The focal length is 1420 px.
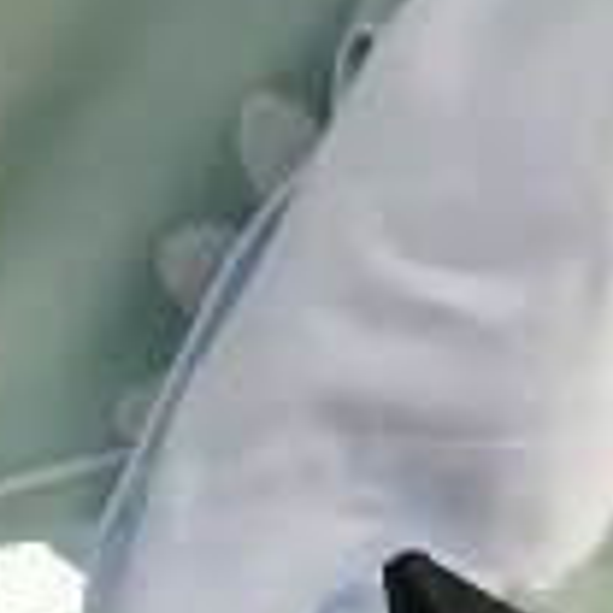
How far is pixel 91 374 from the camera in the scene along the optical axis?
179mm

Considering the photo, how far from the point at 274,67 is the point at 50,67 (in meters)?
0.033

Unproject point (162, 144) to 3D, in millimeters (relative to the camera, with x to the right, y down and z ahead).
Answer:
(-18, -20, 176)

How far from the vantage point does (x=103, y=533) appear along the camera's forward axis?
0.187m

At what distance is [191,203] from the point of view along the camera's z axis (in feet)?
0.594

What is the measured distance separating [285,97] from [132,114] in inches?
0.92

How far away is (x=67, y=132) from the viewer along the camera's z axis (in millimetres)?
167

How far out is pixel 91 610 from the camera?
190 millimetres

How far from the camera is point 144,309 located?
18.1 cm

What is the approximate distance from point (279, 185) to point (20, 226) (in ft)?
0.127

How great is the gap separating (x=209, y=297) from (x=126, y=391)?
0.016m

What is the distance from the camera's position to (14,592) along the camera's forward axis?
180 millimetres

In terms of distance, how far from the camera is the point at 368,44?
0.193 m

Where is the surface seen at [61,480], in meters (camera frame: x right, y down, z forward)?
(-0.031, 0.022, 0.180)

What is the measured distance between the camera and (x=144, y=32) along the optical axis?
17.0 cm

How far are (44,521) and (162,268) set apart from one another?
0.119 feet

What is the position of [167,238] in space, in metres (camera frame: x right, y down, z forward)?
(-0.018, -0.009, 0.180)

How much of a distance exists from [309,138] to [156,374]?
3.8 centimetres
